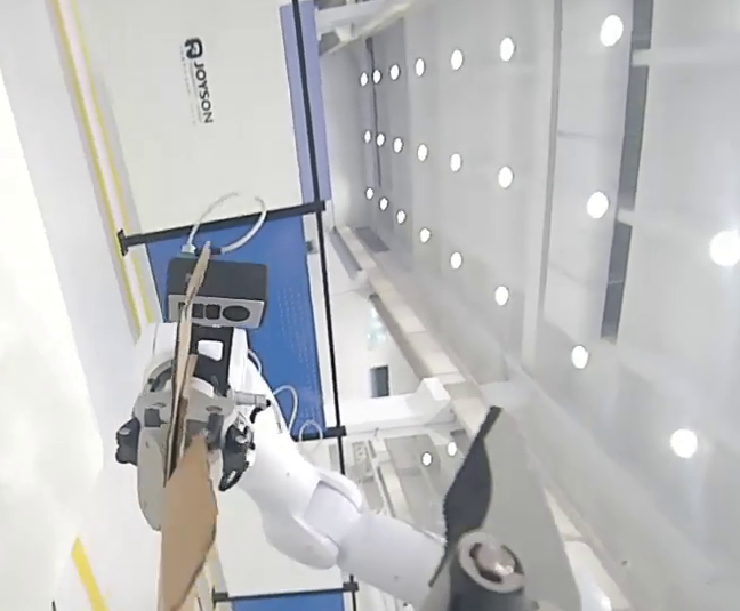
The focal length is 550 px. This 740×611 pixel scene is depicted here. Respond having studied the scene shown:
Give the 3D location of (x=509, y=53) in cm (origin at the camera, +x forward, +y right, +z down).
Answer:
(575.2, 120.4, -224.9)

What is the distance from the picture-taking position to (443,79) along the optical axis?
6779mm

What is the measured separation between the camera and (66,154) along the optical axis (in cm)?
245.0

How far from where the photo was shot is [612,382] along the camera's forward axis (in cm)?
501.5

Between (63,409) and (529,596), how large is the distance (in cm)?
66.6

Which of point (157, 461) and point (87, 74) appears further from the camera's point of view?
point (87, 74)

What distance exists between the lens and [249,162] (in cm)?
303.6

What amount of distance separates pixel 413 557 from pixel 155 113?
2.911 m

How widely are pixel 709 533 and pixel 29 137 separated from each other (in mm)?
4820

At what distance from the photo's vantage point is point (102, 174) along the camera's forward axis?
291.4cm

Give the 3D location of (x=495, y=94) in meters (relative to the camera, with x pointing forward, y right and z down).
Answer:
(6.021, 1.134, -1.987)

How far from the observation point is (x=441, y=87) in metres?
6.806

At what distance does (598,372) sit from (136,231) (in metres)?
3.922

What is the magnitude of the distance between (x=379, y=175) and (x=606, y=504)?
452.1 cm

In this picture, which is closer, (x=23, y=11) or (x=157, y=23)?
(x=23, y=11)

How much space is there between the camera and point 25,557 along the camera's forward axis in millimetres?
456

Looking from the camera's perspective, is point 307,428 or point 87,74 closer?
point 87,74

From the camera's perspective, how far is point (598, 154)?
16.343 ft

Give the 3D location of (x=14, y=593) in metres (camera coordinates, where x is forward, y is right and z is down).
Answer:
(0.423, -0.328, 0.272)

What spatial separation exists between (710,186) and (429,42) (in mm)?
3660

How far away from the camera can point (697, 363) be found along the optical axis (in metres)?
4.285

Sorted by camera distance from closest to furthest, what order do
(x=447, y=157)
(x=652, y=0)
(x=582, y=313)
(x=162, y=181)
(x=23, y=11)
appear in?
1. (x=23, y=11)
2. (x=162, y=181)
3. (x=652, y=0)
4. (x=582, y=313)
5. (x=447, y=157)

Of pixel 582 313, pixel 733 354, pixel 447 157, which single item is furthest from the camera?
pixel 447 157
